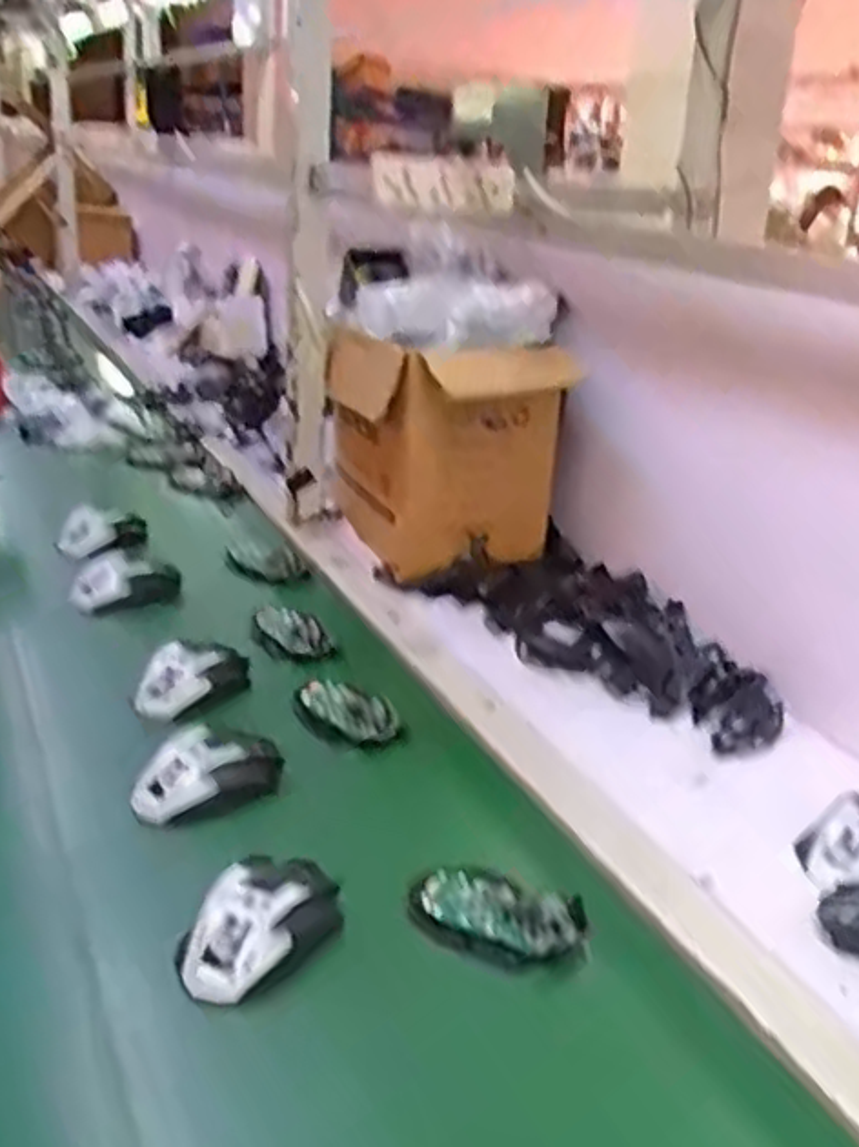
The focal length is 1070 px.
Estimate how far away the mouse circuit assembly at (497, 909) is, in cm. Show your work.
Edges: (408, 890), (584, 941)
True size ≈ 11.8 cm
Apparent size = √((584 − 408)² + (941 − 890)²) = 183 px
Depth = focal length × true size / apparent size = 1070 × 11.8 / 183 = 69.0 cm
